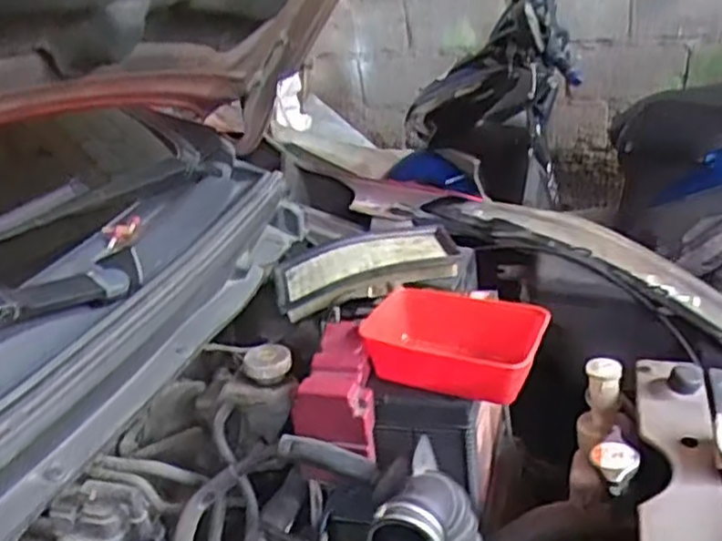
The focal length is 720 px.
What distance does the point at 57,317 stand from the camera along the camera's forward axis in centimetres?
62.0

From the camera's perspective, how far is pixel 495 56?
2003mm

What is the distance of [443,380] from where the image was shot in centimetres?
68.1

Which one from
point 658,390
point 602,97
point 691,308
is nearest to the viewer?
point 658,390

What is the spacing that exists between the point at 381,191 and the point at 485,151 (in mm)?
1095

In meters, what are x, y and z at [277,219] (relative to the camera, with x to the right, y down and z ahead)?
(-0.127, -0.077, 1.102)

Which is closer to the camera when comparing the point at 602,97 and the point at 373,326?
the point at 373,326

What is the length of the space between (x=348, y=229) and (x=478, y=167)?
1.211m

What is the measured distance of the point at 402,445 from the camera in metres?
0.727

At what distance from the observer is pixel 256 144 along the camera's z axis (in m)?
1.134

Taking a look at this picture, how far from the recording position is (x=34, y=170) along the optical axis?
5.292ft

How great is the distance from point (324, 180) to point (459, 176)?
3.971 ft

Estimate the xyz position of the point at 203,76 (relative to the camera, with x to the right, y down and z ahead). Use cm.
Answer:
(-20.0, -24.6, 91.9)

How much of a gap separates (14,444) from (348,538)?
0.411m

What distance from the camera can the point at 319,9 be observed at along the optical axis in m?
1.015

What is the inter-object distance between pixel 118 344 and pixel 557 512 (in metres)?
0.447

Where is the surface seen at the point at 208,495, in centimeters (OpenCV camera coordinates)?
(-14.6, 21.5, 69.2)

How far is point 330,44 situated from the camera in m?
2.828

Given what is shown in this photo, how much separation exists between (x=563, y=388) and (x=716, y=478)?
16.06 inches

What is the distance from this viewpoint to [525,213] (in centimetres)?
108.0

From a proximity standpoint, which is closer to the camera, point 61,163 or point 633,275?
point 633,275

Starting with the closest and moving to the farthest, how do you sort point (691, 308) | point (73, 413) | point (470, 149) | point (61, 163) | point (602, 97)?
point (73, 413) → point (691, 308) → point (61, 163) → point (470, 149) → point (602, 97)

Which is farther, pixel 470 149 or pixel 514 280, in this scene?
pixel 470 149
